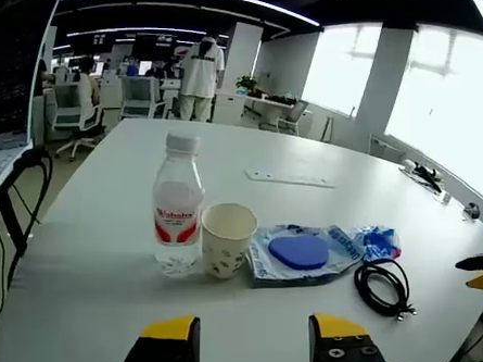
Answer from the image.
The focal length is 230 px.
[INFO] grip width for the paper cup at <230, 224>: 5.5 centimeters
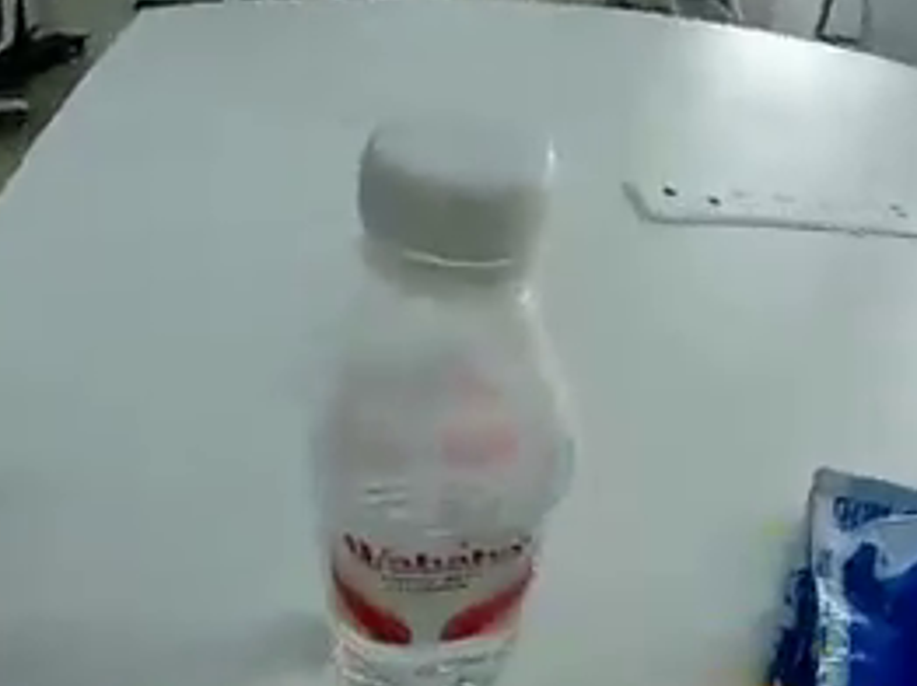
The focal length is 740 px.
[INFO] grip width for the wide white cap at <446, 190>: 2.9 centimeters
